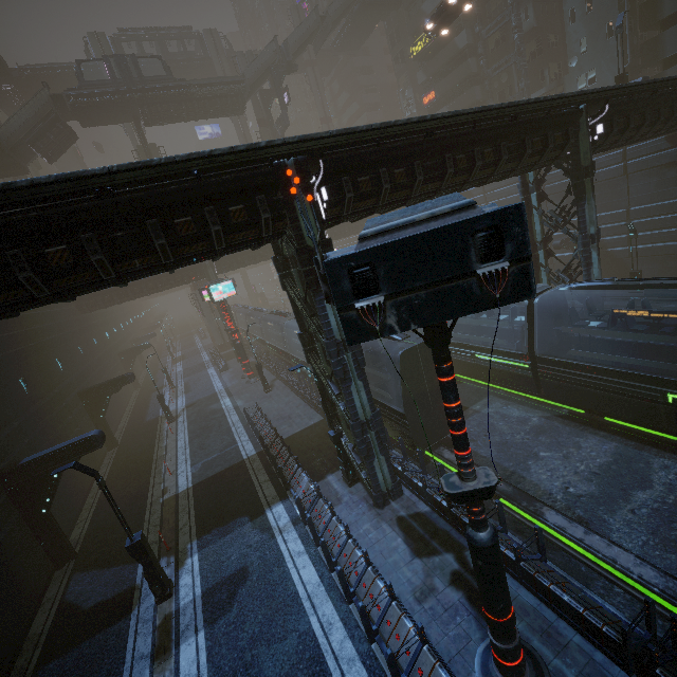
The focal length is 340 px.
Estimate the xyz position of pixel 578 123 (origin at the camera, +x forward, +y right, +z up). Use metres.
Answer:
(14.53, 10.29, 9.24)

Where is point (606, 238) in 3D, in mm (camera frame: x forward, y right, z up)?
(26609, 21080, 7858)

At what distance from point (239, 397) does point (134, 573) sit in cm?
1583

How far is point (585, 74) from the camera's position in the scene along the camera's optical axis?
34.0 meters

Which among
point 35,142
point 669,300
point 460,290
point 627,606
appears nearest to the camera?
point 460,290

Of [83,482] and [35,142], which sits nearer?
[83,482]

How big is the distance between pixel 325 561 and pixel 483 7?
57.2 m

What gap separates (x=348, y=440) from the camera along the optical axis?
13.5m

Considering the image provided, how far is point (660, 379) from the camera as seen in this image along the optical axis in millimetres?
11523

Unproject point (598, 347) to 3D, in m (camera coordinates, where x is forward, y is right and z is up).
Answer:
(15.05, 11.54, -0.40)

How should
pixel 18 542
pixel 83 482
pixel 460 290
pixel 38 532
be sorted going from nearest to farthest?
pixel 460 290, pixel 18 542, pixel 38 532, pixel 83 482

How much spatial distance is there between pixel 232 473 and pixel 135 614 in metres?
6.81

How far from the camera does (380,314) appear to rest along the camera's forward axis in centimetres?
467

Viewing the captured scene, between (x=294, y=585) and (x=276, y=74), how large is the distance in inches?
1953

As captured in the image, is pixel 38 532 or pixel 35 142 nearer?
pixel 38 532

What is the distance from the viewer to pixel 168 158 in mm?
7031

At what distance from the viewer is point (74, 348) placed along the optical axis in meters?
27.8

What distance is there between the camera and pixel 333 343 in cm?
1075

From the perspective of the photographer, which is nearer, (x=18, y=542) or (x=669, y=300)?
(x=18, y=542)

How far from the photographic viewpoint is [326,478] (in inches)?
591

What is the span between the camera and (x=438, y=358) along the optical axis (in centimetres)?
517

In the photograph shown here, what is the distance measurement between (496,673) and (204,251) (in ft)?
38.4

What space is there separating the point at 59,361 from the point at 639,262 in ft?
140
